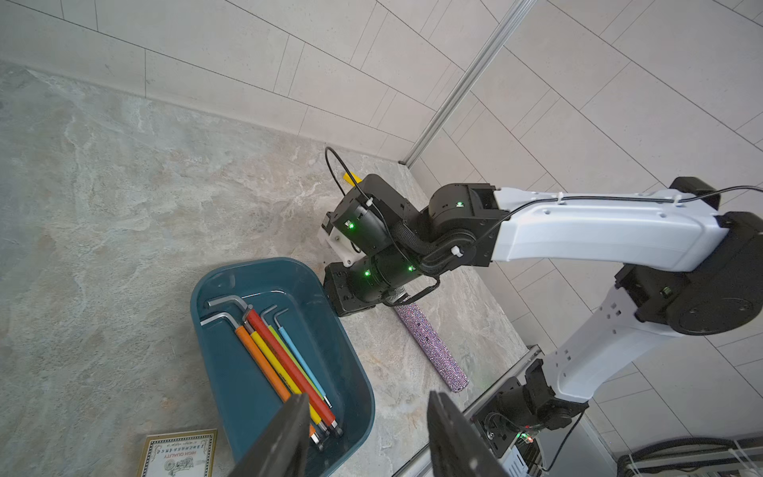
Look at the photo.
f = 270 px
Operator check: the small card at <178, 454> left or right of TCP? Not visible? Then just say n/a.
left
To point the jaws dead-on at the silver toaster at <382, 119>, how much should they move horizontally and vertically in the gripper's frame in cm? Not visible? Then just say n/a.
n/a
